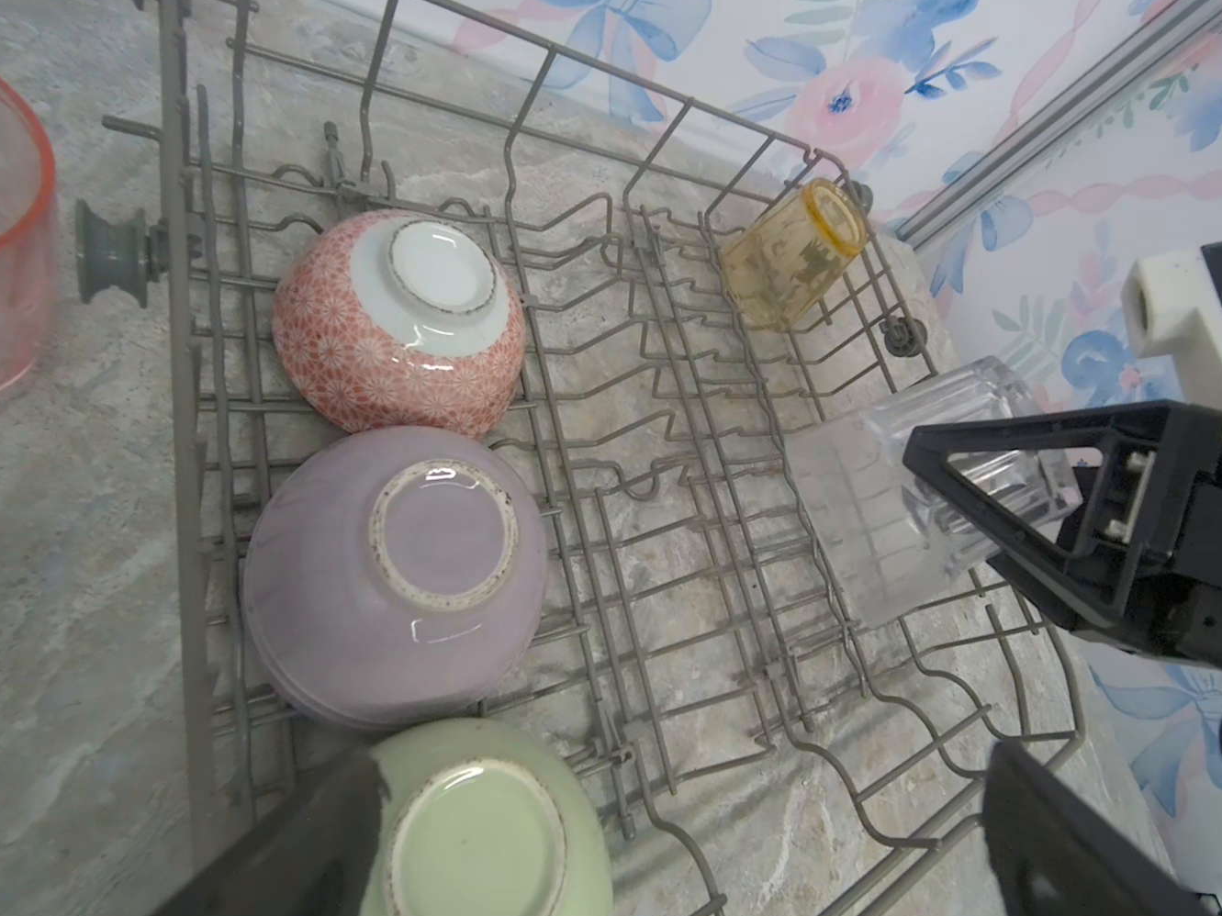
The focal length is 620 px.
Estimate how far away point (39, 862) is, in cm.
18.4
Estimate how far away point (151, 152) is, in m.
0.286
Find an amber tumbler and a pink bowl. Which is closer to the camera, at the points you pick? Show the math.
Amber tumbler: at (793, 253), depth: about 46.0 cm
Pink bowl: at (396, 324), depth: about 25.9 cm
Depths: 25.9 < 46.0
Answer: pink bowl
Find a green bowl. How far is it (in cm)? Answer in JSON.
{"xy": [483, 850], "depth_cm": 17.8}
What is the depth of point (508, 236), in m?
0.392
